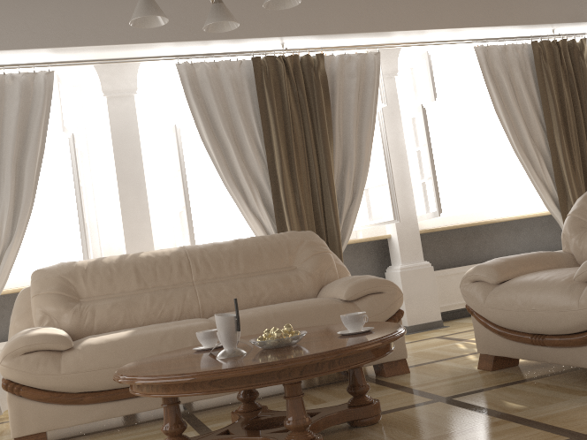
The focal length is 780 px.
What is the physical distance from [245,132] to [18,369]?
2.46 metres

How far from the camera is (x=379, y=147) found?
639 centimetres

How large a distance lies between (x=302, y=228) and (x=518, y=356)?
214cm

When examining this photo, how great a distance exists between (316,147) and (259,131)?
0.44m

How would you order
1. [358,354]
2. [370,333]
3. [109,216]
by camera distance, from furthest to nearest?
[109,216]
[370,333]
[358,354]

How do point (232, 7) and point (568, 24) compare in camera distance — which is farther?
point (568, 24)

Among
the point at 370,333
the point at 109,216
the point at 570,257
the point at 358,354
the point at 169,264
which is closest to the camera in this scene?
the point at 358,354

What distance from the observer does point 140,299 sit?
14.7 feet

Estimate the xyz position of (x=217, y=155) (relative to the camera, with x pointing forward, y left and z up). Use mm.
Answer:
(5546, 532, 460)

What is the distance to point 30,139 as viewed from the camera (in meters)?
5.22

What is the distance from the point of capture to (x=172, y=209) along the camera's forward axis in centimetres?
622

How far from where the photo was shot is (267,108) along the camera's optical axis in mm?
5620

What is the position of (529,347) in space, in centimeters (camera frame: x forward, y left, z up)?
(368, -111, -60)

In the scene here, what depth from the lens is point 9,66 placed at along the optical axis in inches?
202

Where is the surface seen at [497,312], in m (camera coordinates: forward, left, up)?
(3.81, -1.00, -0.45)

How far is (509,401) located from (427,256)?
11.5ft

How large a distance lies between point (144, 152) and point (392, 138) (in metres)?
1.98

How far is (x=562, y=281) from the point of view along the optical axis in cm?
339

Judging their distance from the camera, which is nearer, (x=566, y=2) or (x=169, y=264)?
(x=169, y=264)

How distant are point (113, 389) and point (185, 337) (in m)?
0.42

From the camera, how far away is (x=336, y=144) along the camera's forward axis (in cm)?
579

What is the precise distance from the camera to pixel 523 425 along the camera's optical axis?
284 centimetres

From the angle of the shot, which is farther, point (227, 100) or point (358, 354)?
point (227, 100)
